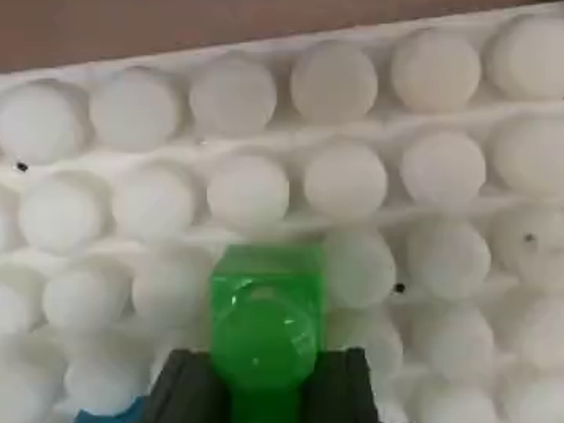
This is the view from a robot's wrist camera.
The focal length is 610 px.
Prompt: Can you tell how much farther the camera is from the white baseplate at <428, 183> than from the green block at <266, 333>, in inches? Leave out the unit.
Response: 2.4

Prompt: how far away is point <485, 106> from the camera in this shot
In inches, please. Leave out the unit.
Response: 7.5

Prompt: what depth is point <154, 101> at
In inches, please. Leave out the unit.
Response: 7.5

Prompt: Camera-to-point <343, 242> range, in inches? Leave out the unit.
Response: 8.0

Prompt: From where this photo was taken, how far away is point <430, 283>, in inches? Leave out the unit.
Response: 8.0

Prompt: Estimate how far from the lens point <457, 172> is. In inches, please. Leave out the unit.
Response: 7.5

